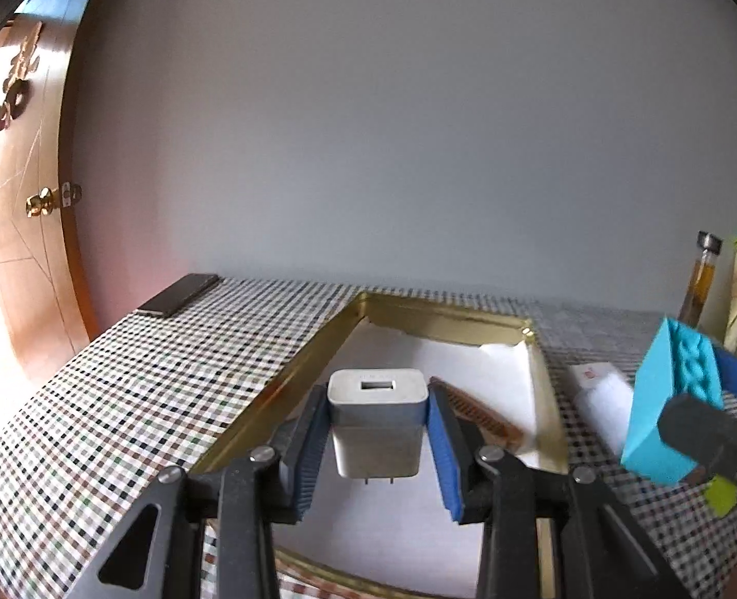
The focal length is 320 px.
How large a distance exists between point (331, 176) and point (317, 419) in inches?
17.32

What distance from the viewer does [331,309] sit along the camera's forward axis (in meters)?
0.424

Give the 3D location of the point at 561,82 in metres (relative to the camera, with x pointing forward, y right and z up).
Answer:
(0.350, 0.309, 0.361)

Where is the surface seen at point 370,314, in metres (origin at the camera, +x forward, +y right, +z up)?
(0.359, 0.002, -0.017)

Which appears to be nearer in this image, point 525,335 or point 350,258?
point 525,335

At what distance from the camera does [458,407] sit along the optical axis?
225 mm

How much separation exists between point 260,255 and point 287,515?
515 mm

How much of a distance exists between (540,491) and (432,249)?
45.5 cm

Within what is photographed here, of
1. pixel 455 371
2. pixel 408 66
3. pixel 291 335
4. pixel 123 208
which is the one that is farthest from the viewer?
pixel 123 208

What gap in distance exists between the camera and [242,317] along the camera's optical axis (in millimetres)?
390

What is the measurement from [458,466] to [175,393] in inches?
10.63

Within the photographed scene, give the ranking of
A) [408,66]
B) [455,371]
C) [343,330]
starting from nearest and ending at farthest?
1. [455,371]
2. [343,330]
3. [408,66]

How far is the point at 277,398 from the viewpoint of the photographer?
209mm

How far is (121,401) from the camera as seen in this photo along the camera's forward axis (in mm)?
218

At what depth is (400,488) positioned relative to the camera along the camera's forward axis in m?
0.171

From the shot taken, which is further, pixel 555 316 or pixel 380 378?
pixel 555 316

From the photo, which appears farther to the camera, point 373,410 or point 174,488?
point 373,410

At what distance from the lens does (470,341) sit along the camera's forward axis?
332 millimetres

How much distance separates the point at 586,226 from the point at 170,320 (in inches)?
26.26

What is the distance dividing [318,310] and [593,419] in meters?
0.347

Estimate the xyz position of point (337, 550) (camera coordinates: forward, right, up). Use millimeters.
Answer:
(128, -18, -134)

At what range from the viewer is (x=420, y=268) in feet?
1.663

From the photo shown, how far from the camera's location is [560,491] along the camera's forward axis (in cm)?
5.9
